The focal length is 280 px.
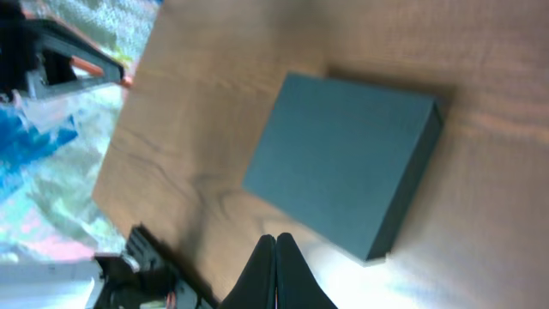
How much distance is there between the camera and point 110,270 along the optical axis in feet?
1.530

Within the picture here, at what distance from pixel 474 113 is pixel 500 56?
7.2 cm

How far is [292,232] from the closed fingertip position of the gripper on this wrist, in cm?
35.4

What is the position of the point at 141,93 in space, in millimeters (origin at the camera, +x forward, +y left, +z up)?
(864, 405, 187)

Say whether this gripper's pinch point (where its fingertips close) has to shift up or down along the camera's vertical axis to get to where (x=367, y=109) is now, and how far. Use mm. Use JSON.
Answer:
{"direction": "up", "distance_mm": 84}

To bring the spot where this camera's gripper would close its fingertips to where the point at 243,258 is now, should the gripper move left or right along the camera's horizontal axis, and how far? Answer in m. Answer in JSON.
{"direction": "left", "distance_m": 0.050}

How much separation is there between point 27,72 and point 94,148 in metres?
0.781

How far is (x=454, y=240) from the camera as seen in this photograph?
0.310m

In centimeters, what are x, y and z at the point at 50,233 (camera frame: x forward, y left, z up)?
(90.2, 72.6, -26.2)

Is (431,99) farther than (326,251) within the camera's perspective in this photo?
No

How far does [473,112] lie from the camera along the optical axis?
32.5 cm

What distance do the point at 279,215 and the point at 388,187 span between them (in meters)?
0.216

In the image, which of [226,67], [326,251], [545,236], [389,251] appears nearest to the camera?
[545,236]

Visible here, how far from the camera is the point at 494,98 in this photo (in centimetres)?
31.5

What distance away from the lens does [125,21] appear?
0.901m

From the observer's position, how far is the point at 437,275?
31.2cm

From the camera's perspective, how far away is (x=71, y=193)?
3.007ft

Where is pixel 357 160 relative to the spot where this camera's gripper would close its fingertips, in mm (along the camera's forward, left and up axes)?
(215, -95, 27)

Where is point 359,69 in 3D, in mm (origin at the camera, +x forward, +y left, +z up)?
(427, -135, 129)

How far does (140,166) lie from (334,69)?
589mm

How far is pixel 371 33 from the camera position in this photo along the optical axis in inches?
16.87

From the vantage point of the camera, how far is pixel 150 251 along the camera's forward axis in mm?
608

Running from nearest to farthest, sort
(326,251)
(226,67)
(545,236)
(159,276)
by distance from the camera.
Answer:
(545,236)
(326,251)
(159,276)
(226,67)

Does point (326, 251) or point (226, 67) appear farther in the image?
point (226, 67)

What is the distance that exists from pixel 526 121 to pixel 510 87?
42 mm

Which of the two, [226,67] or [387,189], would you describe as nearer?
[387,189]

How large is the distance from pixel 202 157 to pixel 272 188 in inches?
11.29
